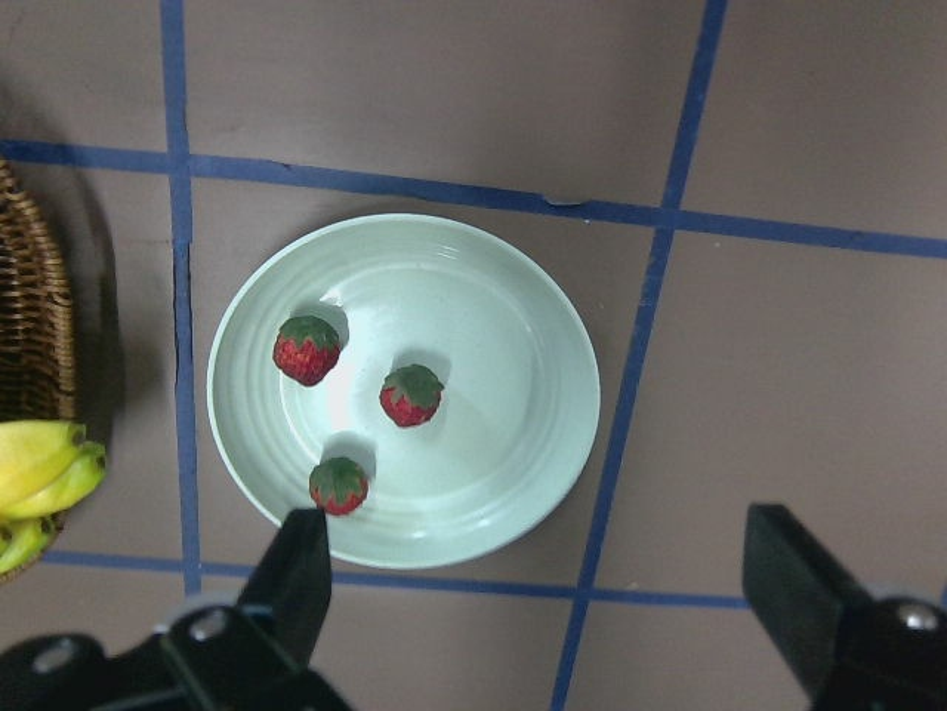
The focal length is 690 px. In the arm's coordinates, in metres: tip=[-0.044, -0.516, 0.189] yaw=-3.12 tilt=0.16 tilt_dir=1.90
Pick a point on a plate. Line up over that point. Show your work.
Plate: at (425, 289)
Spot straight below the gripper: (496, 290)
Gap right in the picture ≈ -0.036 m
Gap up in the picture ≈ 0.001 m
Picture right, in the arm's axes = (cos(yaw), sin(yaw)) = (cos(-3.12), sin(-3.12)) = (-1.000, -0.022)
Picture up, in the arm's axes = (-sin(yaw), cos(yaw)) = (0.022, -1.000)
Move = gap right × picture right + gap up × picture up = -0.036 × (-1.000, -0.022) + 0.001 × (0.022, -1.000) = (0.036, 0.000) m
New position = tip + move = (-0.044, -0.516) + (0.036, 0.000) = (-0.008, -0.516) m
Length of the move = √(0.036² + 0.000²) = 0.036 m
Lined up before the move (within 0.02 m)? 0.036 ≥ 0.02, so no
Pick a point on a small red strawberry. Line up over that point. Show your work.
Small red strawberry: at (307, 347)
Spot straight below the gripper: (496, 290)
Gap right in the picture ≈ -0.091 m
Gap up in the picture ≈ -0.019 m
Picture right, in the arm's axes = (cos(yaw), sin(yaw)) = (cos(-3.12), sin(-3.12)) = (-1.000, -0.022)
Picture up, in the arm's axes = (-sin(yaw), cos(yaw)) = (0.022, -1.000)
Move = gap right × picture right + gap up × picture up = -0.091 × (-1.000, -0.022) + (-0.019) × (0.022, -1.000) = (0.091, 0.021) m
New position = tip + move = (-0.044, -0.516) + (0.091, 0.021) = (0.047, -0.495) m
Length of the move = √(0.091² + 0.021²) = 0.093 m
Lined up before the move (within 0.02 m)? 0.093 ≥ 0.02, so no
